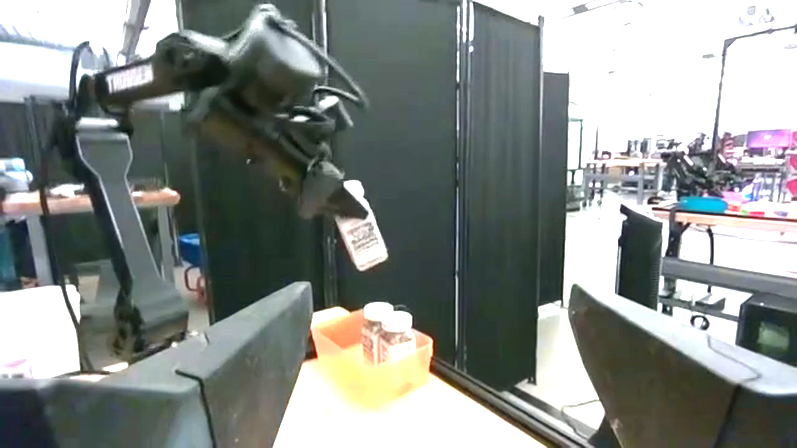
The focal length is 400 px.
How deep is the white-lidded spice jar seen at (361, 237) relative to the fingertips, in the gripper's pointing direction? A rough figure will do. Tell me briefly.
Looks like 0.36 metres.
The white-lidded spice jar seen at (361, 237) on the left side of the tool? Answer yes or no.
yes
